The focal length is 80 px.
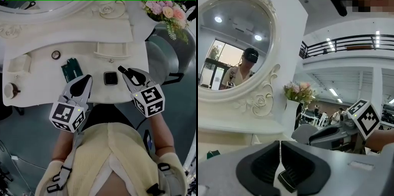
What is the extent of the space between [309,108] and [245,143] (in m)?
5.354

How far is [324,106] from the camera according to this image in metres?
4.983

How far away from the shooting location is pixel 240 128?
0.201m

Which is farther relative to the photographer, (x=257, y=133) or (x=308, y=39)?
(x=308, y=39)

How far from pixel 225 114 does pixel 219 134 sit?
97mm

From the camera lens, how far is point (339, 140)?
0.168m

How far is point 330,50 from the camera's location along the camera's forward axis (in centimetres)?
263.6

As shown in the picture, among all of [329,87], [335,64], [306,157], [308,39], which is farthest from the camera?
[329,87]

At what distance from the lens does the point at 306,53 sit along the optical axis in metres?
3.145

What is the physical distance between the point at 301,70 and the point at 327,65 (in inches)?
41.36

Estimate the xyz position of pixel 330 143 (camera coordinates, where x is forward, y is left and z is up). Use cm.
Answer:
(17.1, -9.0, -11.1)

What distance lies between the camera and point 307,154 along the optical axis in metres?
0.064

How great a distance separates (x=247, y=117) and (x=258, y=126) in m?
0.093

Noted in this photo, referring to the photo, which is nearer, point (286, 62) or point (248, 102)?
point (248, 102)

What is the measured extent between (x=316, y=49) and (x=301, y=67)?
108.3cm

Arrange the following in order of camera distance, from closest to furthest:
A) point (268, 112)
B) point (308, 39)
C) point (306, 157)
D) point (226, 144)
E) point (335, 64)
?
point (306, 157) → point (226, 144) → point (268, 112) → point (335, 64) → point (308, 39)

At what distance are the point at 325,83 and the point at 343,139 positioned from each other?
13.316 ft

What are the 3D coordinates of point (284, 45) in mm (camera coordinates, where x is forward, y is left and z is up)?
(466, 63, 361)

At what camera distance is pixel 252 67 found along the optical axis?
321mm

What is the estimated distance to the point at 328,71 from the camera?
8.340ft

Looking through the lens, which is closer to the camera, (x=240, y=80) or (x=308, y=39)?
(x=240, y=80)

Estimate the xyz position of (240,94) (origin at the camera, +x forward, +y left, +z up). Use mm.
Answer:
(271, 238, 21)

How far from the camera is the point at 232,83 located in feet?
0.842
